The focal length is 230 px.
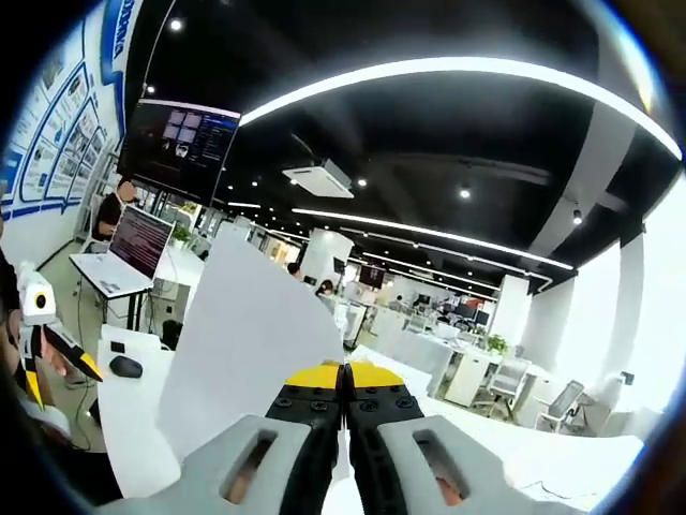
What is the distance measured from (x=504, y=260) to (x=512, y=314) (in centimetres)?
139.1

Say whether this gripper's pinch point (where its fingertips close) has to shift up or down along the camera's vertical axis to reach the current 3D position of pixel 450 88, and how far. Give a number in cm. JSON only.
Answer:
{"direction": "up", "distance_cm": 161.4}

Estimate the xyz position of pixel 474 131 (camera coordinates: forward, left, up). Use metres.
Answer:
(1.809, -1.378, 1.361)

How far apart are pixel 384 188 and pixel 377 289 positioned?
1.81 m

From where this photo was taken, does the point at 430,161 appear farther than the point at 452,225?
No

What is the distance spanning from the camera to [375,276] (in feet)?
13.48

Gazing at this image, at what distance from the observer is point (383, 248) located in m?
5.12

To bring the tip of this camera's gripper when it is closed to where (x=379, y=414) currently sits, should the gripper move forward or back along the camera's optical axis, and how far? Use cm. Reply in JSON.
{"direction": "back", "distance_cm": 6.5}

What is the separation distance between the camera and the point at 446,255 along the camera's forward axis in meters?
4.97

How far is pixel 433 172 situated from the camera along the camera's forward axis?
2.80 meters

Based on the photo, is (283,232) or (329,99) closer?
(329,99)

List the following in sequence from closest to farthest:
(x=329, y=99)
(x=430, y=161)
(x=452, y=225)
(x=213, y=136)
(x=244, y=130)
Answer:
(x=213, y=136), (x=329, y=99), (x=430, y=161), (x=244, y=130), (x=452, y=225)

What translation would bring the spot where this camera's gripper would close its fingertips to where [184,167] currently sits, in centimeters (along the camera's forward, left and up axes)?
(50.2, 59.6, 39.6)

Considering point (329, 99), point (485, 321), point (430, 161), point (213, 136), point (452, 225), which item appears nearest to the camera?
point (213, 136)

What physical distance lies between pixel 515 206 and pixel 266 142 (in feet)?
13.32

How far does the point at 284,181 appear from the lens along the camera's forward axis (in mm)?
4568

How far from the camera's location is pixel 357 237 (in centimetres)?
510.4

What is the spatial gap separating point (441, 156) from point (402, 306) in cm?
319.0

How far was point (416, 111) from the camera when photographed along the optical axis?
1901 millimetres

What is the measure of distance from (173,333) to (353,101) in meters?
2.85

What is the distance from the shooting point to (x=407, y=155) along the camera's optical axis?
2665 mm

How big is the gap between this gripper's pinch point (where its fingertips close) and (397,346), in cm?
121.3

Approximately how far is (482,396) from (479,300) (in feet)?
9.08

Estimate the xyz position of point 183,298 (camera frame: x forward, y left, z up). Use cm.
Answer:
(178.6, 156.1, -37.5)

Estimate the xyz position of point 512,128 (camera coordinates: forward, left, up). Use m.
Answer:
(1.468, -1.669, 1.304)

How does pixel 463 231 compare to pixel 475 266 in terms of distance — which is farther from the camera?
pixel 475 266

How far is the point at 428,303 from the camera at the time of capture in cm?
466.0
